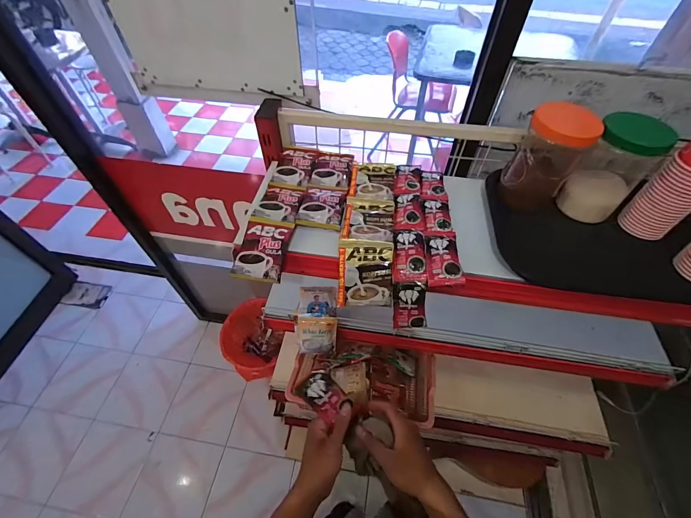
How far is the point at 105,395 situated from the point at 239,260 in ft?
5.06

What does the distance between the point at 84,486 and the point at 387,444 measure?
5.349ft

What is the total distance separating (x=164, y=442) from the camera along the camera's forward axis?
141.9 centimetres

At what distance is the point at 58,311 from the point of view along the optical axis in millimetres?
1802

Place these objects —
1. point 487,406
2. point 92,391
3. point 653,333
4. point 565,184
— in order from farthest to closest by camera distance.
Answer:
point 92,391 → point 487,406 → point 653,333 → point 565,184

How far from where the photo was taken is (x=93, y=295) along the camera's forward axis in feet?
5.88

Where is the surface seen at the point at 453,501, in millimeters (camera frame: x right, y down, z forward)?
(143, 321, 426)

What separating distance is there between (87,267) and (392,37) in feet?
7.73

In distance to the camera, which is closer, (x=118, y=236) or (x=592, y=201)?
(x=592, y=201)

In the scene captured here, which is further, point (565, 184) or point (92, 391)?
point (92, 391)

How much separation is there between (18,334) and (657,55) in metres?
3.15

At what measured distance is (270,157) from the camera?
2.193 ft

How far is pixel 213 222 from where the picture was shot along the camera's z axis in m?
1.10

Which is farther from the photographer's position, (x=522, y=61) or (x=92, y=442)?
(x=92, y=442)

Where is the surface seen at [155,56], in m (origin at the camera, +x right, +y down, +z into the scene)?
(-0.370, -0.395, 0.627)

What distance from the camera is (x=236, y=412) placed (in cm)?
145.6

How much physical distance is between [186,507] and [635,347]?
1.63 meters

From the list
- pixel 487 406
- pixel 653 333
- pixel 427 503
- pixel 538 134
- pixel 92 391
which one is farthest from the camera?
pixel 92 391

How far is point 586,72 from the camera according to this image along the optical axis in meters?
0.56

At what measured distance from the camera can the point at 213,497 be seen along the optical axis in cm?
131.7

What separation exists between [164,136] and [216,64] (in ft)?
7.39

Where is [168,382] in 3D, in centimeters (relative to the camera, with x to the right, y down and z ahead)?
(-83.4, 58.3, 151.6)

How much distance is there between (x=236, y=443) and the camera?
1419 mm
